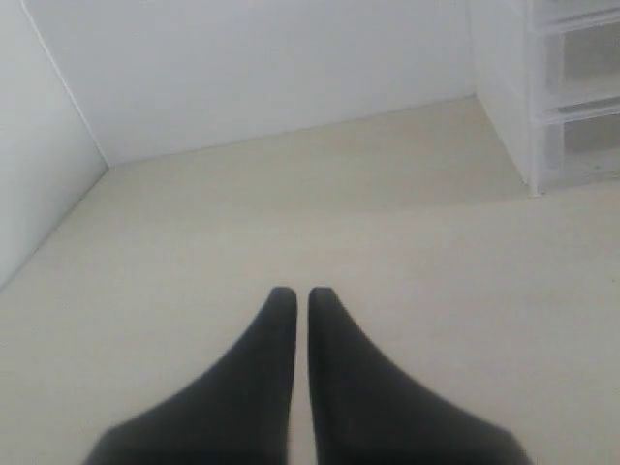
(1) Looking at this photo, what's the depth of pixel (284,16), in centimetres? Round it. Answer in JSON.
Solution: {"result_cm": 60}
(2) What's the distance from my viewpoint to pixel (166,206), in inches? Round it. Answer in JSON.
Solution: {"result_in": 24}
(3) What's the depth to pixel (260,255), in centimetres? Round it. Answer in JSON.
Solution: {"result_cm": 46}
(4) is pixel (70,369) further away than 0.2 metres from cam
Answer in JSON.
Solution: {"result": true}
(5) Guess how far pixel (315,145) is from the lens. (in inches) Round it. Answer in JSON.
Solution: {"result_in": 25}
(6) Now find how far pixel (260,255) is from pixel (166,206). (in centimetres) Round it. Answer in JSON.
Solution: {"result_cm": 20}
